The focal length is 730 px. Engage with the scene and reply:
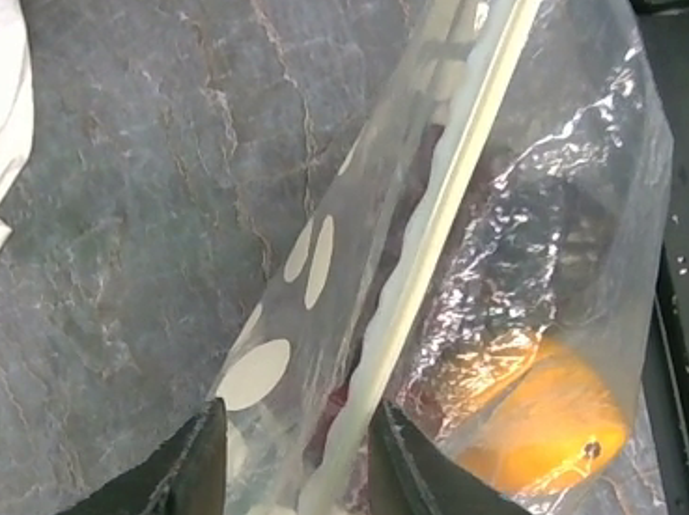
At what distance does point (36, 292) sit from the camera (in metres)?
0.368

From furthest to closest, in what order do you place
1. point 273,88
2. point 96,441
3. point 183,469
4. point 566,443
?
point 273,88 > point 96,441 > point 566,443 > point 183,469

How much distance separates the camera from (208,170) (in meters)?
0.379

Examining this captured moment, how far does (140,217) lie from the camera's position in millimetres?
375

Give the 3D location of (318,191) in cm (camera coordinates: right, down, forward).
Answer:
(-1.4, -3.3, 37.1)

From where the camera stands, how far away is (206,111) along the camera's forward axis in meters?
0.388

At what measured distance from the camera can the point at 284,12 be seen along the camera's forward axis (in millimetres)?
400

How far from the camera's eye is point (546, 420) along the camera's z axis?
25.6 centimetres

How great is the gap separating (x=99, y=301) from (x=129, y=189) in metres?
0.061

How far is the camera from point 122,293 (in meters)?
0.364

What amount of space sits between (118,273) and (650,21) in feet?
0.967

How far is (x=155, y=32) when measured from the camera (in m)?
0.402

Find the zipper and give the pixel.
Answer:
(443,193)

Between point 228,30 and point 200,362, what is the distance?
0.179 meters

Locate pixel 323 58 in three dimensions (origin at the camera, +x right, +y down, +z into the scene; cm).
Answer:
(-1.1, -10.2, 39.1)

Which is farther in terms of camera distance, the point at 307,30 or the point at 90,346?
the point at 307,30

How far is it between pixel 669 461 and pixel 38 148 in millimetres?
350

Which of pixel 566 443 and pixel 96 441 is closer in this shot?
pixel 566 443
